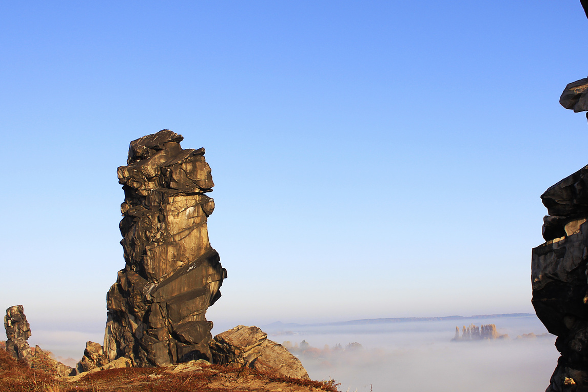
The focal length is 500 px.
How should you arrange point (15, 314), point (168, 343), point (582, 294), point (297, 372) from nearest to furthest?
1. point (582, 294)
2. point (297, 372)
3. point (168, 343)
4. point (15, 314)

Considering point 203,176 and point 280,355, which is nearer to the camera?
point 280,355

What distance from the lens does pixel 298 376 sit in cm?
3844

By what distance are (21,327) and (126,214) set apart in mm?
24816

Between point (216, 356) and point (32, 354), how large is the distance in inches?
1298

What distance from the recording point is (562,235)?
965 inches

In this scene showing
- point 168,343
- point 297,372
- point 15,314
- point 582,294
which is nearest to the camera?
point 582,294

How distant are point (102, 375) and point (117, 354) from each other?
3281 centimetres

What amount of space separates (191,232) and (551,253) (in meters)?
38.7

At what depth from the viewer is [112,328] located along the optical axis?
58.4 metres

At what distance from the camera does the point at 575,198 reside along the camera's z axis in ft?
78.6

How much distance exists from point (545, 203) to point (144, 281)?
41587 mm

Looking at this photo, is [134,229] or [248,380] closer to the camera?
[248,380]

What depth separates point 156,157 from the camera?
57.0m

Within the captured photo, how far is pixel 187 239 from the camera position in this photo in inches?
2132

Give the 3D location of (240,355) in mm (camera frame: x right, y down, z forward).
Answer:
(-4454, 13468, 42800)

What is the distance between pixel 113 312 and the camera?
5776cm

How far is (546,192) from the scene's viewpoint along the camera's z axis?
2540 cm

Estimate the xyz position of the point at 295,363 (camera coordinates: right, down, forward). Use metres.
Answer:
(0.17, 13.69, 41.27)

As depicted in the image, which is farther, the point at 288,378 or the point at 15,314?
the point at 15,314

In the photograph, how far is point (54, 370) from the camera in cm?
4570

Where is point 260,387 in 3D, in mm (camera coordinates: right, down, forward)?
(-1471, 8488, 22376)

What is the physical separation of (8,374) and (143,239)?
2826cm
